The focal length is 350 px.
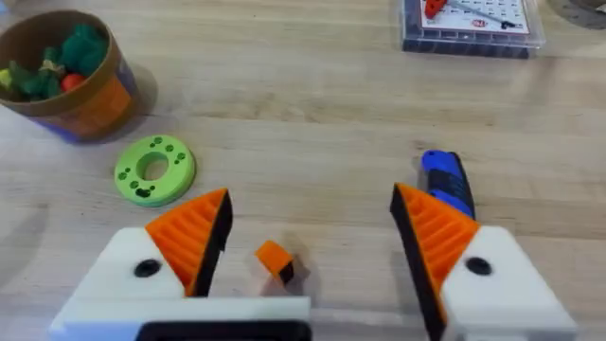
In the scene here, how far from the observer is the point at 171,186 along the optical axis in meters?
0.396

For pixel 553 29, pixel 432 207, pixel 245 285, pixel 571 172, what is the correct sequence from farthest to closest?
pixel 553 29 → pixel 571 172 → pixel 245 285 → pixel 432 207

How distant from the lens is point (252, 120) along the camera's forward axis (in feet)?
1.503

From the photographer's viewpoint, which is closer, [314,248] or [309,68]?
[314,248]

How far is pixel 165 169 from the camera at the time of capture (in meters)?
0.422

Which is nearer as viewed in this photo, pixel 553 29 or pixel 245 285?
pixel 245 285

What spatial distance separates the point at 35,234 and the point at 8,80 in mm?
170

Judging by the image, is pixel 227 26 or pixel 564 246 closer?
pixel 564 246

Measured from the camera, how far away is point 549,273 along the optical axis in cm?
37.4

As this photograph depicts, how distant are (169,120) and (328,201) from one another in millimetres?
235

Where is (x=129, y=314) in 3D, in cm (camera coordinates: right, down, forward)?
(-4.9, 4.1, 9.5)

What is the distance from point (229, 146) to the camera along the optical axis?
0.441 meters

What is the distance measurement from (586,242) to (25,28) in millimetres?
691

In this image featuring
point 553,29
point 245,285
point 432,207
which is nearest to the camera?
point 432,207

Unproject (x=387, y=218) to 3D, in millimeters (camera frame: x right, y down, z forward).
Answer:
(93, 61, 401)

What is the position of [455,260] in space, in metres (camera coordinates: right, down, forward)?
(0.052, 0.033, 0.122)

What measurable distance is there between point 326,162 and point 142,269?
32.7cm

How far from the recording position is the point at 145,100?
0.472 meters

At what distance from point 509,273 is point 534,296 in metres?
0.010

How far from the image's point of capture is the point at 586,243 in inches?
15.25

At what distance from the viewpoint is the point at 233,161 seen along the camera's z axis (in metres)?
0.432

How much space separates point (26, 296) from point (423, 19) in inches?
23.05

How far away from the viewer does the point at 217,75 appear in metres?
0.490
